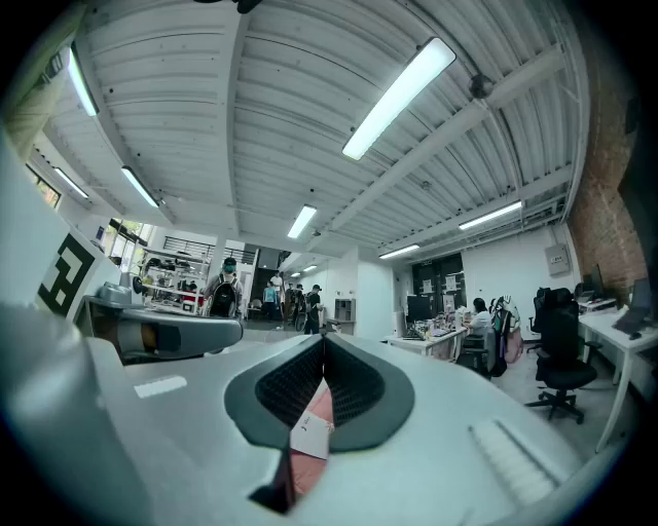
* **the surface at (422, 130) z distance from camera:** 4.2 feet.
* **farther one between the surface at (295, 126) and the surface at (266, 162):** The surface at (266, 162).
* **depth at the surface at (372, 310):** 13.2 feet.
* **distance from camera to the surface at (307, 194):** 8.4 feet.
